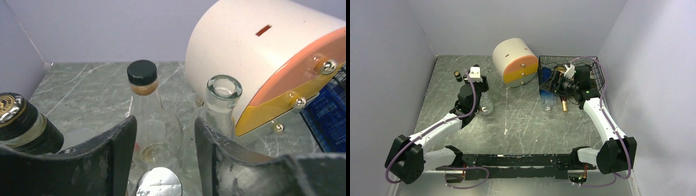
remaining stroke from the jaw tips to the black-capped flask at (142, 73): 41 mm
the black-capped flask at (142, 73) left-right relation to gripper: left
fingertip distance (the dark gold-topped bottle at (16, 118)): 101 mm
